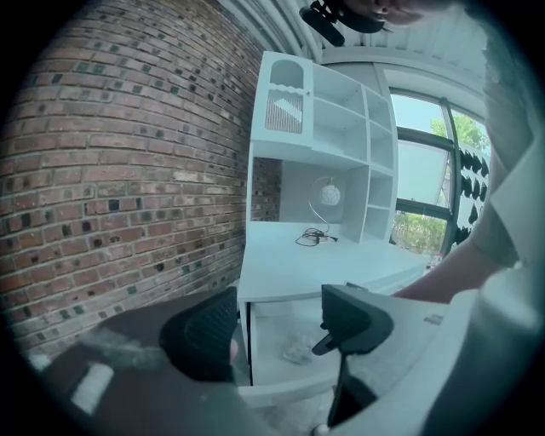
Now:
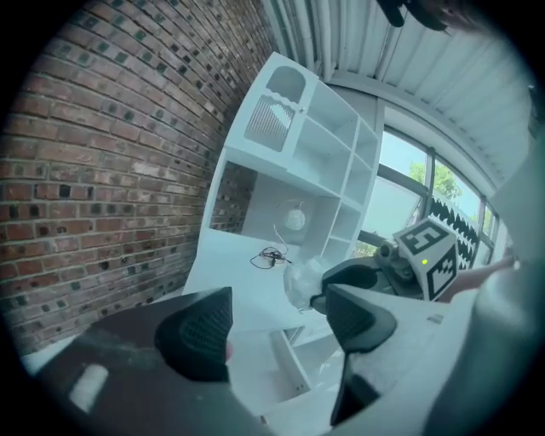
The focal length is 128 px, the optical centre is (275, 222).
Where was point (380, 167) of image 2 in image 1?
[398, 129]
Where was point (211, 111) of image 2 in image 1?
[228, 117]
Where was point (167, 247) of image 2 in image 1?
[216, 244]
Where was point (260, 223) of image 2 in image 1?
[295, 212]
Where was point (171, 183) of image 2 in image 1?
[210, 185]
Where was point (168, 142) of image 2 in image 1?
[199, 150]
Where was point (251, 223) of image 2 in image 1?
[287, 210]
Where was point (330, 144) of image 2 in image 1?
[344, 116]
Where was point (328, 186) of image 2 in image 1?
[353, 156]
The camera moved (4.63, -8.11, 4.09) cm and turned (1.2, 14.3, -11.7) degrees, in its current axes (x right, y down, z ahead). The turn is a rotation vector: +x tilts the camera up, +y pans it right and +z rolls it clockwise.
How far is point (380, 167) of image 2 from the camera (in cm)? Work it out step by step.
In image 1: (398, 129)
Lens distortion: too large to triangulate
Estimated depth ≈ 119.6 cm
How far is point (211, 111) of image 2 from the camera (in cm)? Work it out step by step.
In image 1: (228, 117)
Lens distortion: too large to triangulate
Estimated depth ≈ 51.6 cm
